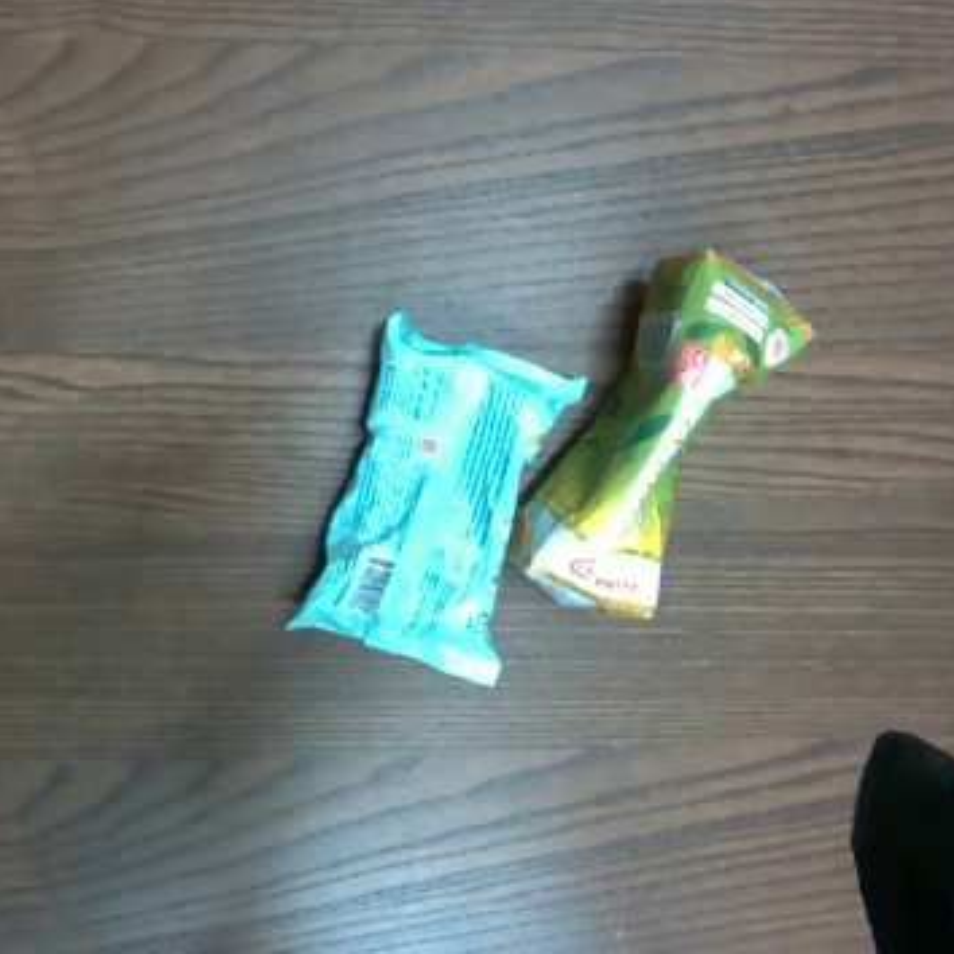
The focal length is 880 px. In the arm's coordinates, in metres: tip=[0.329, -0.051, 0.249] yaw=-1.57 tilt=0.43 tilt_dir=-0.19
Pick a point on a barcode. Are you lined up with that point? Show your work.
Barcode: pixel (375, 575)
Going straight down, the gripper lands at: (324, 539)
Error right in the image ≈ 0.019 m
Error up in the image ≈ -0.013 m
Image right, in the arm's axes = (cos(yaw), sin(yaw)) = (cos(-1.57), sin(-1.57)) = (0.001, -1.000)
Image up, in the arm's axes = (-sin(yaw), cos(yaw)) = (1.000, 0.001)
Move = error right × image right + error up × image up = 0.019 × (0.001, -1.000) + (-0.013) × (1.000, 0.001) = (-0.013, -0.019) m
Goal = tip + move = (0.329, -0.051) + (-0.013, -0.019) = (0.316, -0.070) m
Distance to move = √((-0.013)² + (-0.019)²) = 0.023 m
Lined up (within 0.02 m)? 0.023 ≥ 0.02, so no
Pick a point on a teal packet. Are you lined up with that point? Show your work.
Teal packet: pixel (467, 405)
Going straight down, the gripper lands at: (324, 539)
Error right in the image ≈ 0.052 m
Error up in the image ≈ 0.051 m
Image right, in the arm's axes = (cos(yaw), sin(yaw)) = (cos(-1.57), sin(-1.57)) = (0.001, -1.000)
Image up, in the arm's axes = (-sin(yaw), cos(yaw)) = (1.000, 0.001)
Move = error right × image right + error up × image up = 0.052 × (0.001, -1.000) + 0.051 × (1.000, 0.001) = (0.051, -0.052) m
Goal = tip + move = (0.329, -0.051) + (0.051, -0.052) = (0.380, -0.103) m
Distance to move = √(0.051² + (-0.052)²) = 0.073 m
Lined up (within 0.02 m)? 0.073 ≥ 0.02, so no
